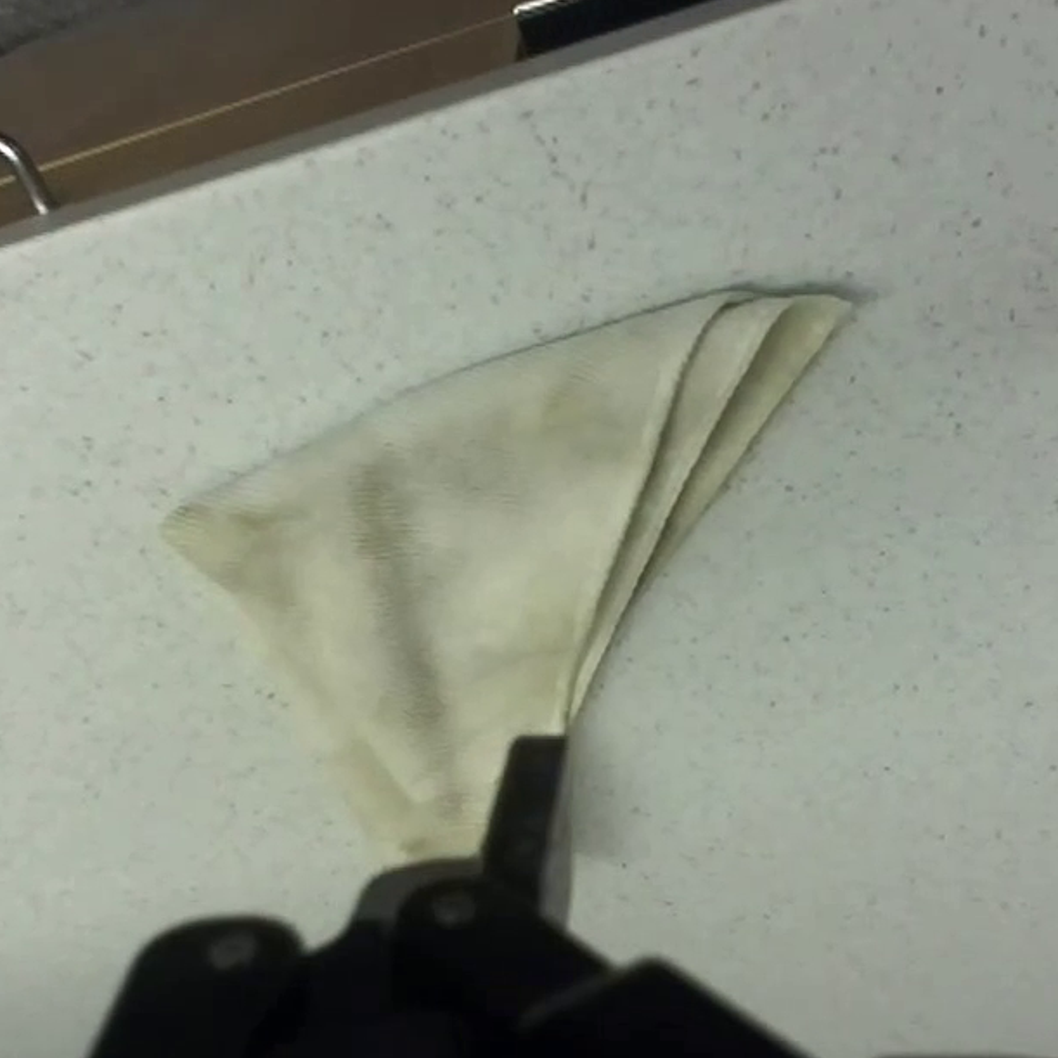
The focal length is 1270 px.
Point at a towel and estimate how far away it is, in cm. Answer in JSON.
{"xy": [437, 548], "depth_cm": 39.0}
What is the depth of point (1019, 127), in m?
0.335
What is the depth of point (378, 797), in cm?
45.5
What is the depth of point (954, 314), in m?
0.363
